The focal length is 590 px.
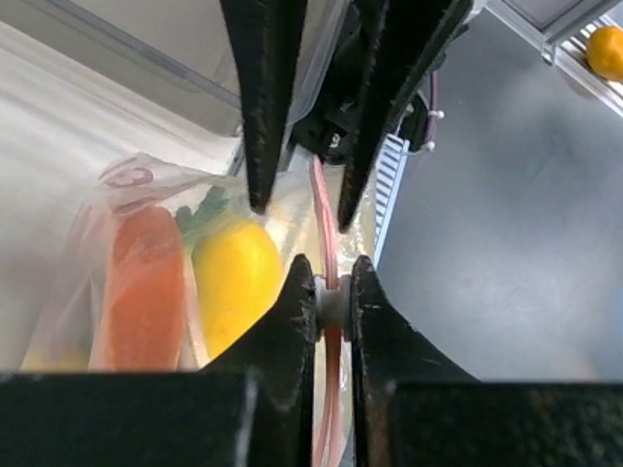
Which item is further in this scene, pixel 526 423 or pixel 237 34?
pixel 237 34

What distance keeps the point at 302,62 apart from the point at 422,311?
0.258 metres

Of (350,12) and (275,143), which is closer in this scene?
(275,143)

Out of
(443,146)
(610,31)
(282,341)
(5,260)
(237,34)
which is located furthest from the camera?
(610,31)

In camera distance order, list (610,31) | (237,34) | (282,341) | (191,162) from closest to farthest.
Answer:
(282,341) < (237,34) < (191,162) < (610,31)

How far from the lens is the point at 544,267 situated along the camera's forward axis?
0.644 metres

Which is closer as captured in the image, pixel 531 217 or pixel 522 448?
pixel 522 448

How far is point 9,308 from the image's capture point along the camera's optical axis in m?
0.386

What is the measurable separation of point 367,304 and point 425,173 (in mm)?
507

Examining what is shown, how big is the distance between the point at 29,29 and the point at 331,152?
0.258 metres

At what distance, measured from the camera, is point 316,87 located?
0.537 m

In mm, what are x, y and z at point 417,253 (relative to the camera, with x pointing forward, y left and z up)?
(561, -101, -19)

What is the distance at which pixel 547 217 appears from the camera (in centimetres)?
67.5

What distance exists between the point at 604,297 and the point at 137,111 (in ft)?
1.803

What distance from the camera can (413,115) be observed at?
0.625 m

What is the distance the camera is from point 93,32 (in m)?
0.388

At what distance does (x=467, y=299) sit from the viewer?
0.573 meters

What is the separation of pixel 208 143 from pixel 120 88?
0.080m

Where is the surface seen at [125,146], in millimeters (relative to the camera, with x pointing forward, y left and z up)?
(456, 142, 67)

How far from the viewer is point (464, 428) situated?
1.29 inches

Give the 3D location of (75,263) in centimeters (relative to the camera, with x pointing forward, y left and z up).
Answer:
(40.7, 15.8, -1.9)

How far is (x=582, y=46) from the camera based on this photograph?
0.845 m

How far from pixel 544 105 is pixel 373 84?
68.6 centimetres
